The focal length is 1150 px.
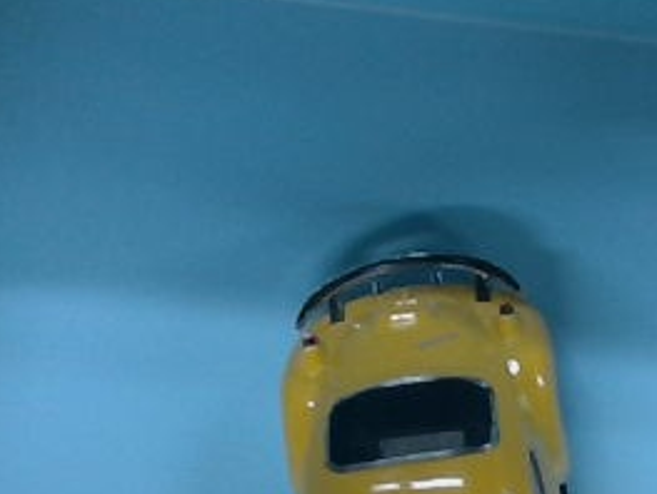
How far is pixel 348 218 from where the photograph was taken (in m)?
0.22

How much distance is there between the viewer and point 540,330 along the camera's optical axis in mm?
193

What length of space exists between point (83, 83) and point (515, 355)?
0.10 m

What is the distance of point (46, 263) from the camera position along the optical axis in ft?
0.75

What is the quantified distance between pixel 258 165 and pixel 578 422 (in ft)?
0.25

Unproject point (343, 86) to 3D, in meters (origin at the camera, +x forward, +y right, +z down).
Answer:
(0.217, 0.003, -0.030)

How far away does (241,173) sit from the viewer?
8.72 inches

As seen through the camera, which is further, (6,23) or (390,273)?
(6,23)

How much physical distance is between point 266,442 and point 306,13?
80 mm

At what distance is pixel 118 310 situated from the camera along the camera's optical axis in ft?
0.74

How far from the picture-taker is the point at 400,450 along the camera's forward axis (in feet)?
0.59

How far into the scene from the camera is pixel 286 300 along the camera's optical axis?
22.0 cm

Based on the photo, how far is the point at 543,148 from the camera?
0.21 meters

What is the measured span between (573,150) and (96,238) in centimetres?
9.1

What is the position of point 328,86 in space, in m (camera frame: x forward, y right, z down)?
(0.218, 0.000, -0.030)

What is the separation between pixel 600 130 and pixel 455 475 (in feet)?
0.23

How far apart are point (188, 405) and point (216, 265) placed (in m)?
0.03

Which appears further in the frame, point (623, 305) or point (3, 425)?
point (3, 425)

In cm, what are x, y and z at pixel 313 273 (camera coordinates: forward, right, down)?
(21.9, -0.3, 0.5)

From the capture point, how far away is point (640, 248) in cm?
20.7
